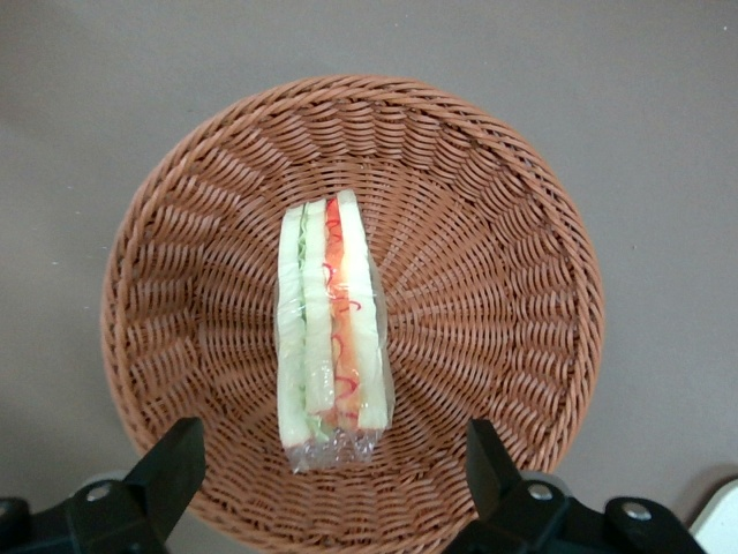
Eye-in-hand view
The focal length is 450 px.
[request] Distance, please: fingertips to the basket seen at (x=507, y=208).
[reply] around 18.1 centimetres
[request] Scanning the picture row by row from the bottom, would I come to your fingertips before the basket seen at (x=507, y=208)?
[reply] yes
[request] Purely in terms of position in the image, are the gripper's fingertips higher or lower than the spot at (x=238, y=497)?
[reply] higher
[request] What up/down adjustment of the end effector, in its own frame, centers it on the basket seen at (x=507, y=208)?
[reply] 7.9 centimetres up
